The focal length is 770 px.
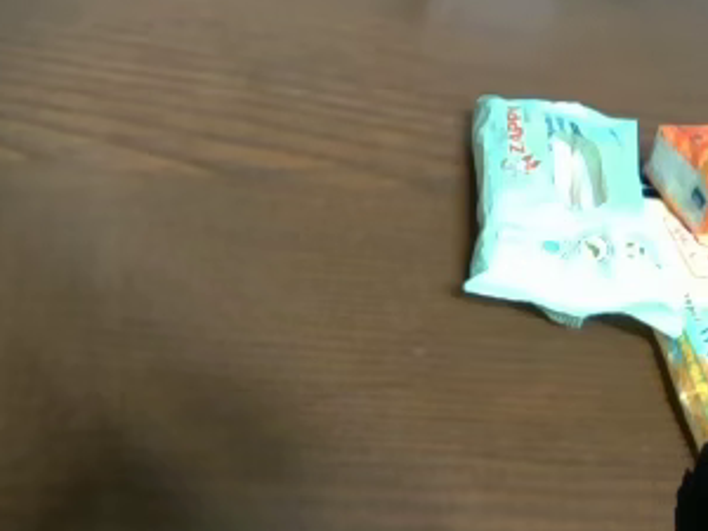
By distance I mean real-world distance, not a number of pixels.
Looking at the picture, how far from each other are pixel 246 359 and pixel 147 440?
44 millimetres

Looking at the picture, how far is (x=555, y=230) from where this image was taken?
304mm

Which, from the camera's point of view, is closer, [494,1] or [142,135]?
[142,135]

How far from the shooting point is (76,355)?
9.71 inches

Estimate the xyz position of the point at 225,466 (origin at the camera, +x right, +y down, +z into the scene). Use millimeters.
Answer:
(-40, 62, 238)

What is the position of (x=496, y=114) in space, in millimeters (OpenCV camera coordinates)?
(63, -67, 342)

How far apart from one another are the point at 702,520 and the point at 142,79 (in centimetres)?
30.1

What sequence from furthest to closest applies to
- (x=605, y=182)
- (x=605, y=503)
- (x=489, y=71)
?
(x=489, y=71) → (x=605, y=182) → (x=605, y=503)

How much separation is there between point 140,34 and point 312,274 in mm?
159

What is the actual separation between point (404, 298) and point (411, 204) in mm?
52

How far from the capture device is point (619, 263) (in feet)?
1.00

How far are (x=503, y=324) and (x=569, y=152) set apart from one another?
0.267ft

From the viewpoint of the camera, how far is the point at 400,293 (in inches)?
11.84

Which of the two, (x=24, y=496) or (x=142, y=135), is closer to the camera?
(x=24, y=496)

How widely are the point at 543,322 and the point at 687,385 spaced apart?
2.19 inches

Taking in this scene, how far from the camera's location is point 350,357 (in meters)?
0.28

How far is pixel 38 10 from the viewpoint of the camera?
1.148 ft

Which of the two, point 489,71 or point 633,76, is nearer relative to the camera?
point 489,71

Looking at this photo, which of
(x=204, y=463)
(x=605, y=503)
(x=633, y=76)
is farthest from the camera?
(x=633, y=76)

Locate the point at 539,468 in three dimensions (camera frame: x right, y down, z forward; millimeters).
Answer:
(62, 68, 268)

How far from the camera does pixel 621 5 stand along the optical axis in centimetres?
50.5

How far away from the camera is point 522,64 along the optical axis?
1.405ft

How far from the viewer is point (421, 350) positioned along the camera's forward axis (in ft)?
0.94
